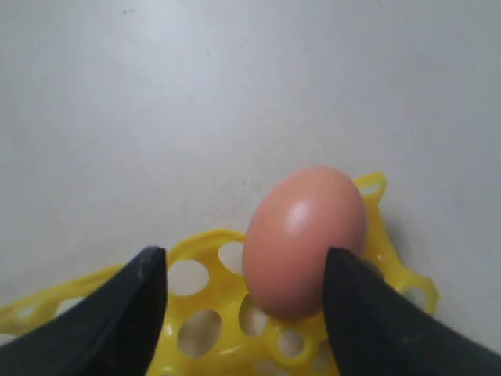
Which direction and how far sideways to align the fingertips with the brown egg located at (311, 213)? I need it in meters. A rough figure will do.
0.02m right.
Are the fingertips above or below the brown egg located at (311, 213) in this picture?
Below.
